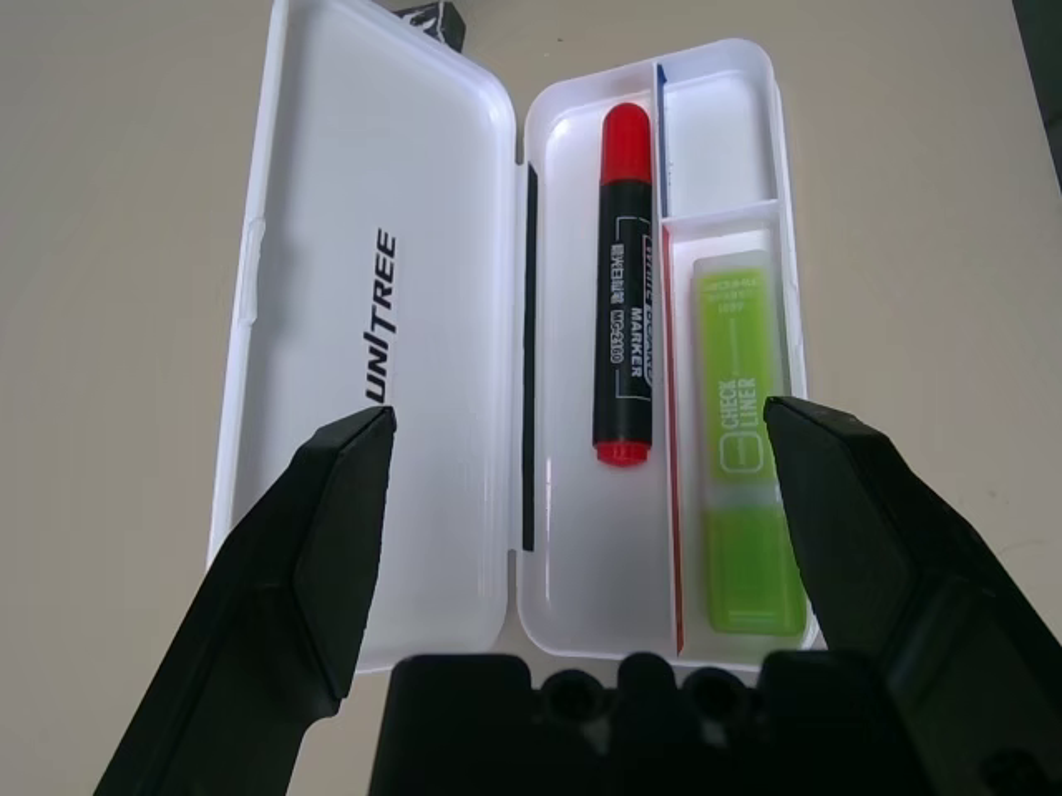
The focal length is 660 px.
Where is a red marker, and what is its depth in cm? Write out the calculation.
Location: (624, 223)
Opposite edges: (598, 285), (651, 285)
Size in pixels = 651 - 598 = 53 px
True size ≈ 1.7 cm
Depth = focal length * true size / size in pixels = 660 * 1.7 / 53 = 21.2 cm
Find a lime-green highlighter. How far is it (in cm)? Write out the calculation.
Location: (754, 579)
Opposite edges: (728, 256), (759, 633)
Size in pixels = sqrt((759 - 728)^2 + (633 - 256)^2) = 378 px
True size ≈ 11.1 cm
Depth = focal length * true size / size in pixels = 660 * 11.1 / 378 = 19.4 cm
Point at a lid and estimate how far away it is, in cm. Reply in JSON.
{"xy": [377, 297], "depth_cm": 19.5}
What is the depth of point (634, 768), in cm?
5.6
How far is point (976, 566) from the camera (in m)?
0.072
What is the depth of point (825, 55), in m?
0.215
